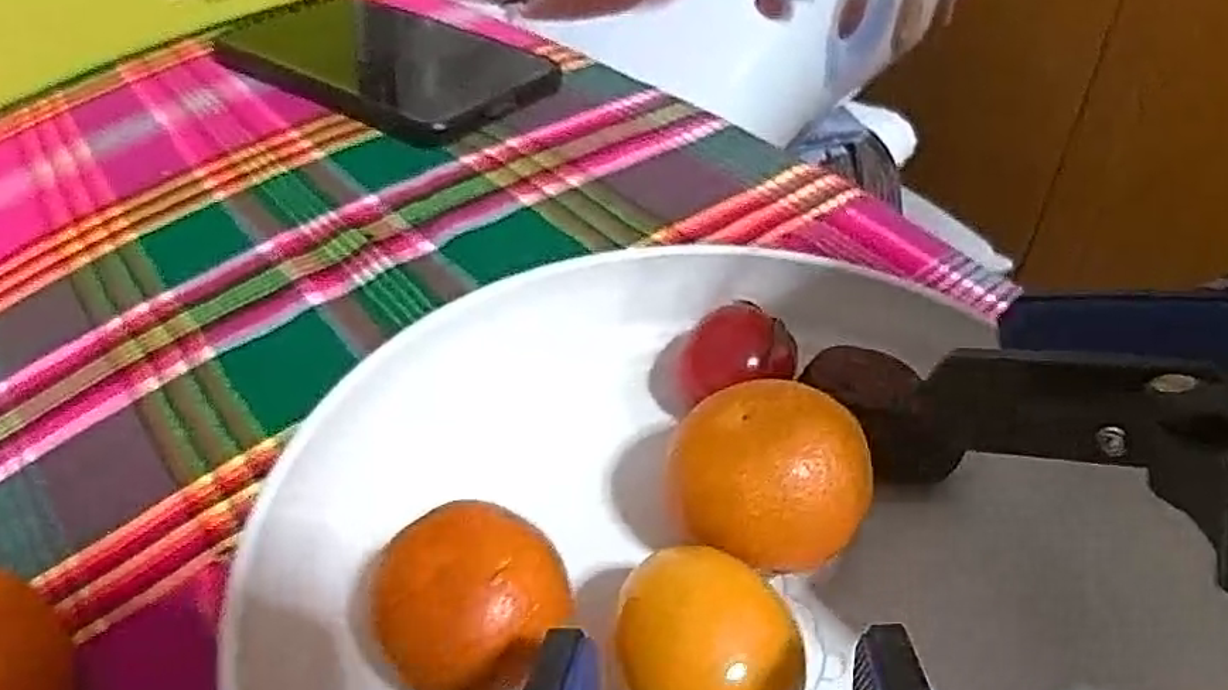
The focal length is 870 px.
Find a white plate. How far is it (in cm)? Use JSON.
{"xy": [1080, 668], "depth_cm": 16.9}
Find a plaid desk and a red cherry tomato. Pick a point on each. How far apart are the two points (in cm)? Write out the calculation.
Plaid desk: pixel (89, 314), depth ≈ 20.4 cm
Red cherry tomato: pixel (736, 345), depth ≈ 19.3 cm
Gap in the image plane ≈ 18.8 cm
Depth gap = 20.4 − 19.3 = 1.1 cm
Distance = √(gap in the image plane² + depth gap²) = √(18.8² + 1.1²) = 18.8 cm
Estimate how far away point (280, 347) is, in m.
0.206
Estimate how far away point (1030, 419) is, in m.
0.139
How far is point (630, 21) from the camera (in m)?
0.424
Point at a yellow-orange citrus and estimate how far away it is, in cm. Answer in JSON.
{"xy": [712, 656], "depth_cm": 13.1}
